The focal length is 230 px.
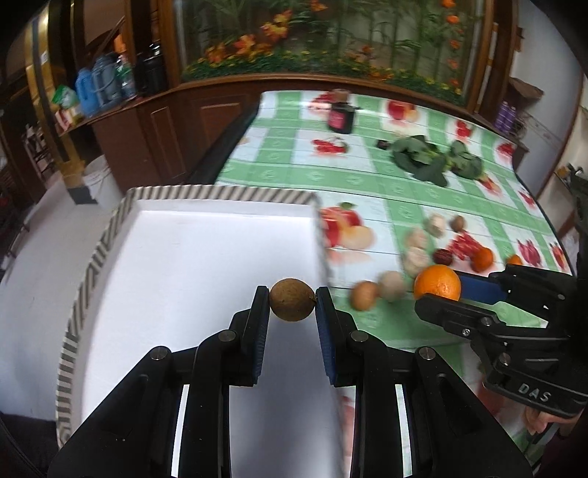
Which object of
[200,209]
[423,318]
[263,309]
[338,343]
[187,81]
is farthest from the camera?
[187,81]

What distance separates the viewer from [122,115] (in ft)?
2.799

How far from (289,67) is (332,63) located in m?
0.231

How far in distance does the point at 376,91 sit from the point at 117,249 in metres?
1.278

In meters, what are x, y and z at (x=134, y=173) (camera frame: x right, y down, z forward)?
(-1.032, -0.442, 1.185)

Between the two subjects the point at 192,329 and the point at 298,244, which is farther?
the point at 298,244

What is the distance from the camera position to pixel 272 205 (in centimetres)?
24.7

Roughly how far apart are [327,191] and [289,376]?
9.10 inches

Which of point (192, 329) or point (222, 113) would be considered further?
point (222, 113)

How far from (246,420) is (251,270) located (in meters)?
0.135

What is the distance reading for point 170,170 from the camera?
1.276 m

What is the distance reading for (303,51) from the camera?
2.939ft

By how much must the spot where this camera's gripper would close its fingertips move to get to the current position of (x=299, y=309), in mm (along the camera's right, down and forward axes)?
(4, 2, -14)

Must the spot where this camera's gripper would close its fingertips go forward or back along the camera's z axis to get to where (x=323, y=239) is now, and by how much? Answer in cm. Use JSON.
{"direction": "forward", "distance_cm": 7.5}

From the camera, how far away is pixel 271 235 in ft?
0.788

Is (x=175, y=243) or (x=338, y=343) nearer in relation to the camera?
(x=338, y=343)

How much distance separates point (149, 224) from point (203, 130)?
1.190 meters

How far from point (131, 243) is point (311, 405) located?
0.797 feet

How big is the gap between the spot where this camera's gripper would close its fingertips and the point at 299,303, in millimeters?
15

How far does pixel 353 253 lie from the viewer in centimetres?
23.7

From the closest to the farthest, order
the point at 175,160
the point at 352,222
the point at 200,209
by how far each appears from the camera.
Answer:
the point at 200,209
the point at 352,222
the point at 175,160

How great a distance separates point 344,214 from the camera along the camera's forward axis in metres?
0.273

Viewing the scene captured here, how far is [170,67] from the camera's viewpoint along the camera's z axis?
32.53 inches

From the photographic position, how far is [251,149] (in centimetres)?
37.0

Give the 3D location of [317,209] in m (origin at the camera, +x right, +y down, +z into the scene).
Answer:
(0.027, -0.033, 0.232)

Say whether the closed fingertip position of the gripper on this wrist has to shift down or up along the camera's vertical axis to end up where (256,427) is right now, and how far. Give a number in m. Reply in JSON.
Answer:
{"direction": "down", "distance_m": 0.104}

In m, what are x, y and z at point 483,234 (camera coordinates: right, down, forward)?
(0.303, -0.010, 0.262)
